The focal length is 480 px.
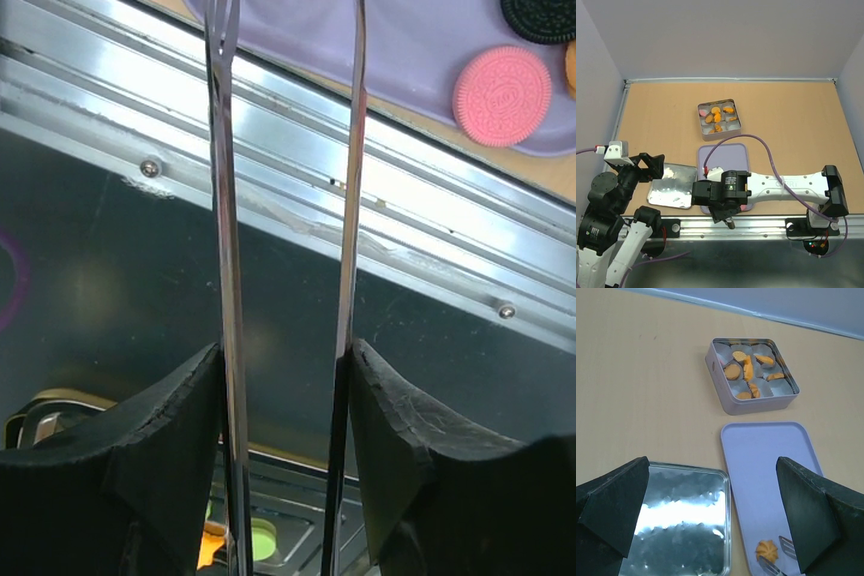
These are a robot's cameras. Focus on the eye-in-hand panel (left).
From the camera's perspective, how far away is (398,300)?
31.4 cm

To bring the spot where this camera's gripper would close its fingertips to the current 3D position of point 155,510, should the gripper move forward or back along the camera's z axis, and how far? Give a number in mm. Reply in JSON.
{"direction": "back", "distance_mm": 81}

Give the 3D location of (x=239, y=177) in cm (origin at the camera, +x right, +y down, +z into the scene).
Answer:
(-2.7, -6.2, 27.1)

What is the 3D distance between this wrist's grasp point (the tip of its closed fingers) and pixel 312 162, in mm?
145

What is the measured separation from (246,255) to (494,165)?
15.3 centimetres

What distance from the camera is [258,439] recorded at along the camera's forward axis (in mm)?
416

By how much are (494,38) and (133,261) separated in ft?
0.79

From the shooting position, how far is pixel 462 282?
30.1 cm

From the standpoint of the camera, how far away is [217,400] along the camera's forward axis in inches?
4.55

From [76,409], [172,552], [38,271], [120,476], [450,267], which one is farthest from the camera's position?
[76,409]

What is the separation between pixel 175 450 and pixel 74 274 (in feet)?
0.90

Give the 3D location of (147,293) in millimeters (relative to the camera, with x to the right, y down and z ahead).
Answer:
(-97, 4, 329)

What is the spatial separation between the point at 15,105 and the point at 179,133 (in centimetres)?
8.8

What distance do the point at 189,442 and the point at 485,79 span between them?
20.6 centimetres

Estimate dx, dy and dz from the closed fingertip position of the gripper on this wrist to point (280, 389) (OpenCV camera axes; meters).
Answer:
(-0.006, 0.060, 0.227)

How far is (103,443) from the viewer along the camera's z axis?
74 mm

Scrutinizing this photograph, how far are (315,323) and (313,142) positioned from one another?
12.8 cm

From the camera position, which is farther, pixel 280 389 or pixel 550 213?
pixel 280 389

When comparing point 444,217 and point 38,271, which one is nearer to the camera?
point 444,217

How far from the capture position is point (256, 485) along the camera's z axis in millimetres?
406

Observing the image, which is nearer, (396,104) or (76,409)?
(396,104)

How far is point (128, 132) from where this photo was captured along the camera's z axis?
0.26 m

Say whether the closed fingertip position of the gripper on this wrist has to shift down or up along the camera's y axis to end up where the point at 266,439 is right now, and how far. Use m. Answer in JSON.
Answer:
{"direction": "down", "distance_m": 0.113}

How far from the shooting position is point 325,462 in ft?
1.37

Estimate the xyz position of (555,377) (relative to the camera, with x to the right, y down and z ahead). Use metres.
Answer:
(0.200, 0.067, 0.345)

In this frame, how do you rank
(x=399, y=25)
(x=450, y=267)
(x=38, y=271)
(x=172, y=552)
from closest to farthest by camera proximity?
(x=172, y=552) < (x=399, y=25) < (x=450, y=267) < (x=38, y=271)

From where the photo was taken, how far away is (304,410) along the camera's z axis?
1.277 ft
